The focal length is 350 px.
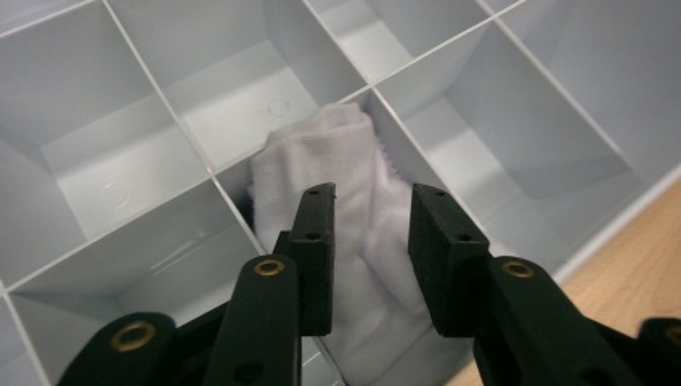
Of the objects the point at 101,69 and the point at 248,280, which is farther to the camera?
the point at 101,69

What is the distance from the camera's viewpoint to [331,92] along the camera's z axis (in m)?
0.24

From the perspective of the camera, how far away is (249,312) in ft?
0.20

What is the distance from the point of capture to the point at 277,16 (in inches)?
9.80

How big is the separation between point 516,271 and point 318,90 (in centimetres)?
21.0

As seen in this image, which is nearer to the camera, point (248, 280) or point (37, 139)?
point (248, 280)

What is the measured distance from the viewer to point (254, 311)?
6.1cm

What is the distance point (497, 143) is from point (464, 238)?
0.22 m

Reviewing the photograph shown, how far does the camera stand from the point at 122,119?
0.828 feet

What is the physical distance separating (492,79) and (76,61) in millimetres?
267

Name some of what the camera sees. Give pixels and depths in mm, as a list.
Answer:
- white folded cloth [320, 153]: 162 mm

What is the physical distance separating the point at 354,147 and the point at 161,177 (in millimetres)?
154

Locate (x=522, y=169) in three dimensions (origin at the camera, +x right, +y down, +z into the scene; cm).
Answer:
(13.7, -1.8, 26.1)

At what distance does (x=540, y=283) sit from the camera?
6.5 cm

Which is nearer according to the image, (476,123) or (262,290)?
(262,290)

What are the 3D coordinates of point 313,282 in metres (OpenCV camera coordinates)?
(-0.006, 0.020, 0.080)

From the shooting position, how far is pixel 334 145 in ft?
0.53

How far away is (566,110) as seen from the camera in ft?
0.70
